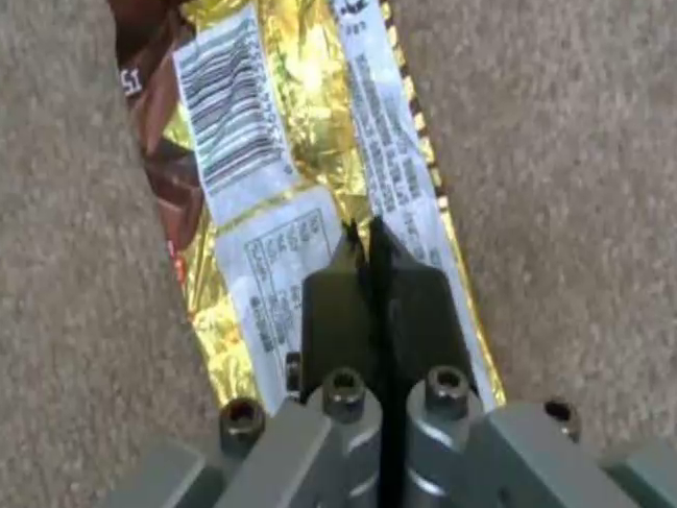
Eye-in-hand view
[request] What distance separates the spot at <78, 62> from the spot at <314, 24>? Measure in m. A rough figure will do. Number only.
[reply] 0.07
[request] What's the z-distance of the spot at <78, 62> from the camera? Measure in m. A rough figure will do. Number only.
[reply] 0.15
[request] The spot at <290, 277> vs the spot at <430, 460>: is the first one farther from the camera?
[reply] yes
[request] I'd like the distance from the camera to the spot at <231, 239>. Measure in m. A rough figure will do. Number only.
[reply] 0.14
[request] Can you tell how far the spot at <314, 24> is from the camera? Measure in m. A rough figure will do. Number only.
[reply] 0.15
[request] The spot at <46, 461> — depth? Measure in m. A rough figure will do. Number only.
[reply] 0.14
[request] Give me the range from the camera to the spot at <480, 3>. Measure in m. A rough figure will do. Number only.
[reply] 0.15
